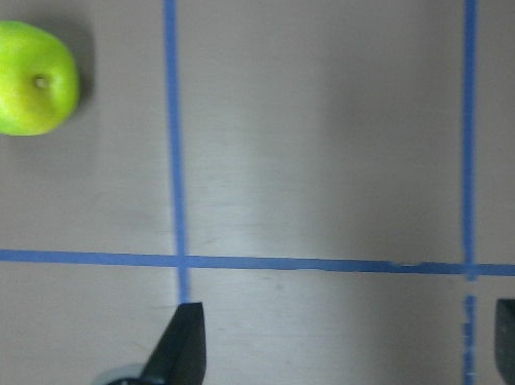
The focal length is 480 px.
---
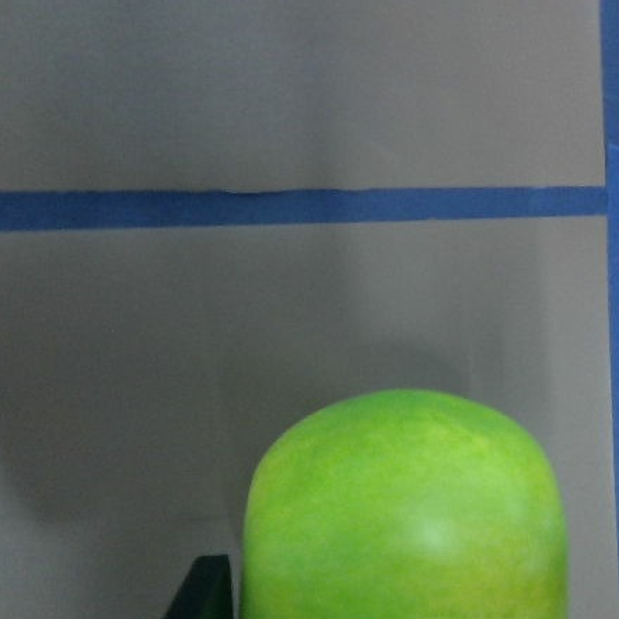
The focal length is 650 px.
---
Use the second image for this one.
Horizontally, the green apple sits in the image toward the right.
